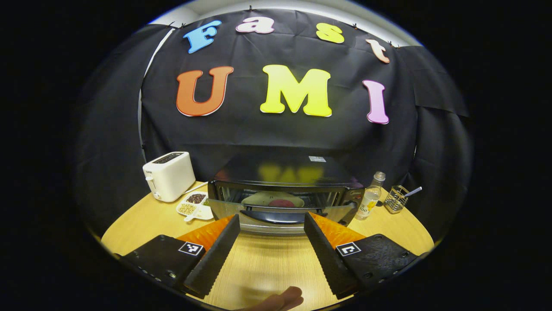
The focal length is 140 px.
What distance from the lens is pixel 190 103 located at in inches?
20.54

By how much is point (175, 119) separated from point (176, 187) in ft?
1.26

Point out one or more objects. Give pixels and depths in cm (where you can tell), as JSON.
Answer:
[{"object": "wire holder", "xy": [396, 198]}, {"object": "white divided dish", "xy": [194, 207], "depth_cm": 37.2}, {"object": "wooden table", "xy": [267, 263]}]

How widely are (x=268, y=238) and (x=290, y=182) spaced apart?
0.20 m

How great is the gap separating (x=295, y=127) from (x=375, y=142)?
0.47 meters

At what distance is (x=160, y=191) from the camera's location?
1.107 ft

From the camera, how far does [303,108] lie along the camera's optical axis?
0.58m

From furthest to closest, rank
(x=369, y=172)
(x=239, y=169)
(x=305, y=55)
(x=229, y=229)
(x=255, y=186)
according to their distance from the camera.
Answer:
1. (x=369, y=172)
2. (x=305, y=55)
3. (x=239, y=169)
4. (x=255, y=186)
5. (x=229, y=229)

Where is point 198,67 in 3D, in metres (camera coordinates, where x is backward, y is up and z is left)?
(-0.471, 0.519, 0.385)

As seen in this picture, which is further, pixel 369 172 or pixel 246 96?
pixel 369 172

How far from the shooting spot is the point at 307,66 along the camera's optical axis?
1.718 ft

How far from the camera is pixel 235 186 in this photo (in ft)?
0.80

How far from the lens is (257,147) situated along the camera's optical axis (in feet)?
2.00

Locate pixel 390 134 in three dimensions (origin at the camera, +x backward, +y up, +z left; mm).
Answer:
(-592, 156, -685)

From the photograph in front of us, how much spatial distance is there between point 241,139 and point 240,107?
16.6 cm

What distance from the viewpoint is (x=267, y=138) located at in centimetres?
60.3

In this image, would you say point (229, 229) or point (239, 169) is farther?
point (239, 169)

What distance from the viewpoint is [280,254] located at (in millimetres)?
248
